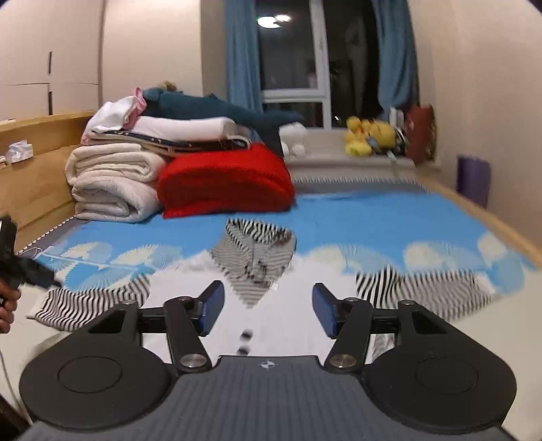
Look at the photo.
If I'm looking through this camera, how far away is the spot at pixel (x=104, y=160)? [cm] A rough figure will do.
Around 102 cm

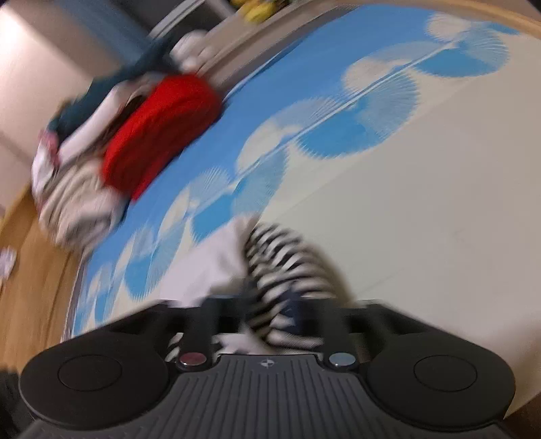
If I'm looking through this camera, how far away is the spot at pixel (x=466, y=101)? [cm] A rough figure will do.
Around 28 cm

